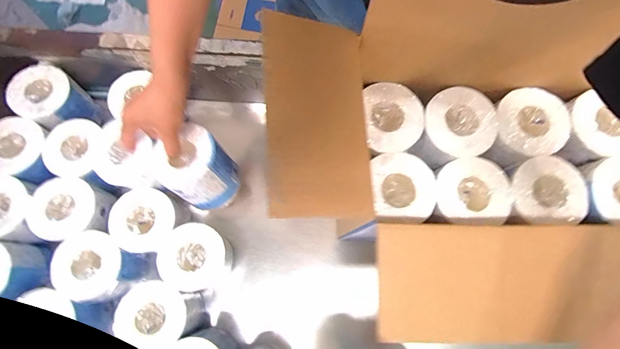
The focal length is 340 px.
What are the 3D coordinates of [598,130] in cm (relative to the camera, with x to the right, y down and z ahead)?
(38.3, -5.8, 45.5)

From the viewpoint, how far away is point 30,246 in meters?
0.551

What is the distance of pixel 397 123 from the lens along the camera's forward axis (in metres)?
0.451

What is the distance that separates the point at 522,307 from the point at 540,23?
0.245 m

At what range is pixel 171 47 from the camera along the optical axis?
406mm

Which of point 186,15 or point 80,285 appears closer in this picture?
point 186,15

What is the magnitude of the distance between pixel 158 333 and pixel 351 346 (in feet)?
1.440

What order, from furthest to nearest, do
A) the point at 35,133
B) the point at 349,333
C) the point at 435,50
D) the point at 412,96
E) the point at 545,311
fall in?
1. the point at 349,333
2. the point at 35,133
3. the point at 412,96
4. the point at 435,50
5. the point at 545,311

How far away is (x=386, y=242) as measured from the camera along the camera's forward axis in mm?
311

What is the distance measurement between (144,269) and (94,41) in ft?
1.246

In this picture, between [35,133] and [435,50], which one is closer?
[435,50]

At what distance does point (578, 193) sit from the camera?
0.436 metres

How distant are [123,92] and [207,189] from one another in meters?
0.248

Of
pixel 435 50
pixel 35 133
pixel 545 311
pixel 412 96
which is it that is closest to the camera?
pixel 545 311

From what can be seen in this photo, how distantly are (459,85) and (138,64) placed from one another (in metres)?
0.511

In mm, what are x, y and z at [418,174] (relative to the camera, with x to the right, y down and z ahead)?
(136, 0, 428)

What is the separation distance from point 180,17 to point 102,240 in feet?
1.121

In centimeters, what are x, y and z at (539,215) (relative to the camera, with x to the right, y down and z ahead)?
(28.6, 5.1, 42.7)

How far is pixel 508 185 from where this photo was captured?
0.435 meters

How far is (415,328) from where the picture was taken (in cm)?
30.0

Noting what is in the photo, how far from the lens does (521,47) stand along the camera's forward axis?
35.7cm

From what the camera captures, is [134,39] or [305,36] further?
[134,39]

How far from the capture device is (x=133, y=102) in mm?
433
